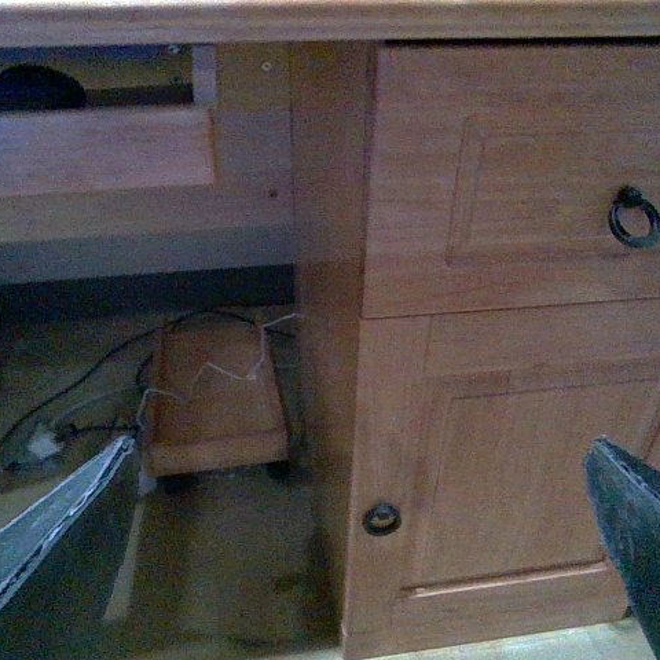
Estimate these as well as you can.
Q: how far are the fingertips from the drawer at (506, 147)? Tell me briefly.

That's about 0.338 m.

